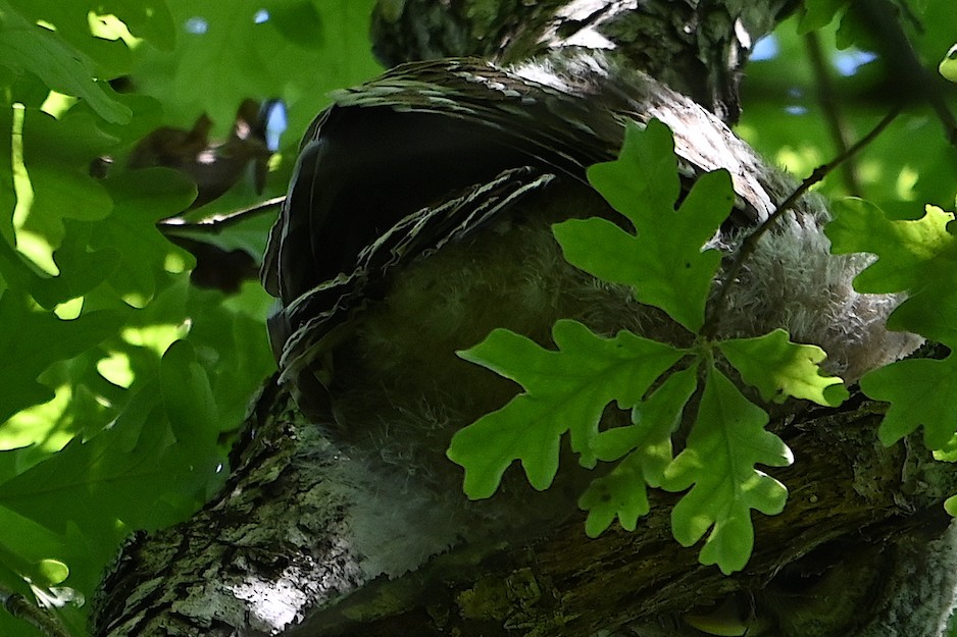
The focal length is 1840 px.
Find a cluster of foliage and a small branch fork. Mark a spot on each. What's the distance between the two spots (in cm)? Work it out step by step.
Cluster of foliage: at (639, 371), depth ≈ 79.3 cm
Small branch fork: at (777, 213), depth ≈ 82.1 cm
Gap across the image ≈ 9.4 cm
Depth gap = 82.1 - 79.3 = 2.8 cm
Total distance = √(gap across the image² + depth gap²) = √(9.4² + 2.8²) = 9.8 cm
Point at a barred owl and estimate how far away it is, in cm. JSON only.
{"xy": [485, 262], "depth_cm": 96.5}
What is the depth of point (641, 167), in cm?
78.7
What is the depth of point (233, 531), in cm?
98.7
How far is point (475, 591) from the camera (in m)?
0.911
